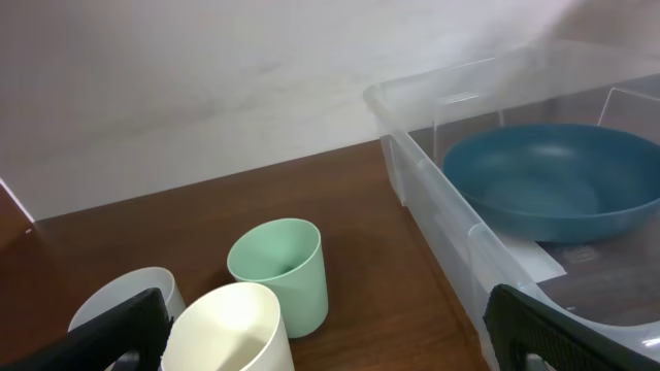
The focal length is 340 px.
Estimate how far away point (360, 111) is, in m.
0.607
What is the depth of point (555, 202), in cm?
37.0
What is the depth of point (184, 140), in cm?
59.7
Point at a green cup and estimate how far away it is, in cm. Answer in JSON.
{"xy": [275, 254], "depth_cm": 32.0}
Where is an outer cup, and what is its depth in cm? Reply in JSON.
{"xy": [228, 336], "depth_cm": 25.5}
